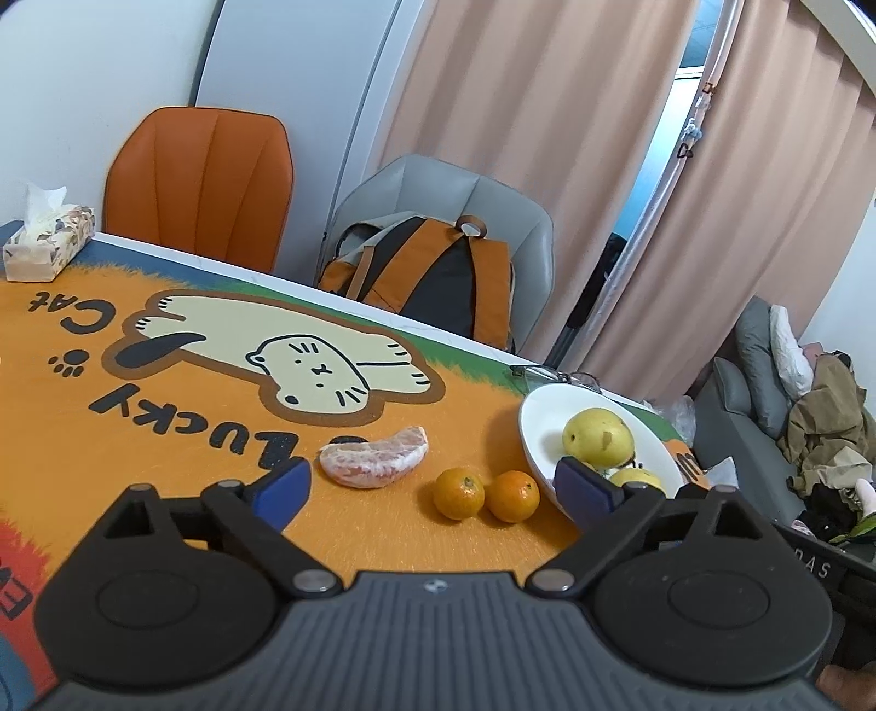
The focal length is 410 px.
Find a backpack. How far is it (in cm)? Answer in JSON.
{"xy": [427, 270], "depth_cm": 71.9}
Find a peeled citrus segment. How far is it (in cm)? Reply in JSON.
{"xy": [360, 465], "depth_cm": 28.1}
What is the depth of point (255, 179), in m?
0.831
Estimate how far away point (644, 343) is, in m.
1.701
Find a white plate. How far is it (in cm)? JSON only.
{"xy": [546, 411], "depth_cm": 40.7}
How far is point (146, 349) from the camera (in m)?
0.311
